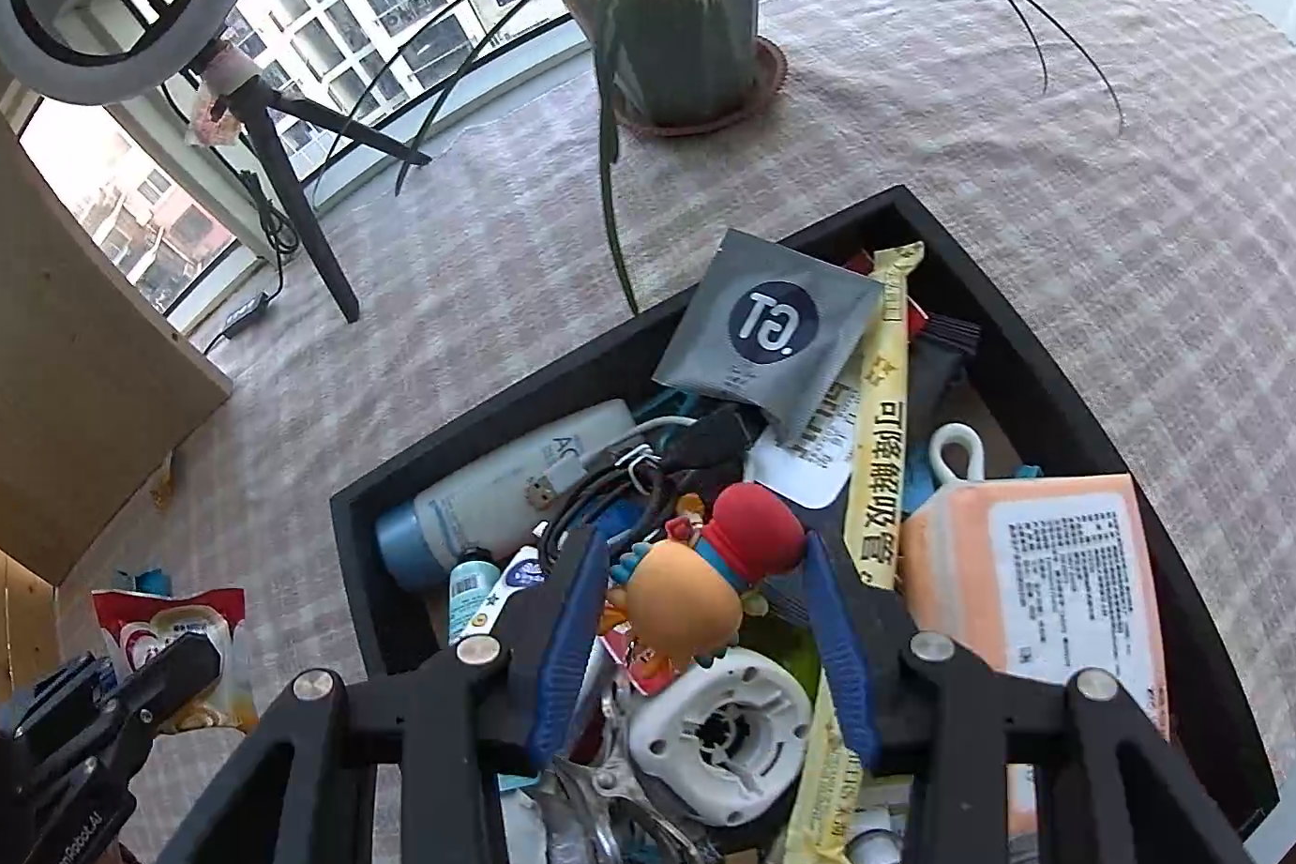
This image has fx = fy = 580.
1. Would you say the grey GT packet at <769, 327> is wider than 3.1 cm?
yes
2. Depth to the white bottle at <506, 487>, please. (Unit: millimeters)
240 mm
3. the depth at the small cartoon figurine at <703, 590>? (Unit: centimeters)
10 cm
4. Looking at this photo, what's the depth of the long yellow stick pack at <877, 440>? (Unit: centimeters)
19 cm
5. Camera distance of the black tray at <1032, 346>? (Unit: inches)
8 in
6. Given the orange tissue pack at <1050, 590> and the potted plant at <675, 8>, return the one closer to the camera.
the orange tissue pack
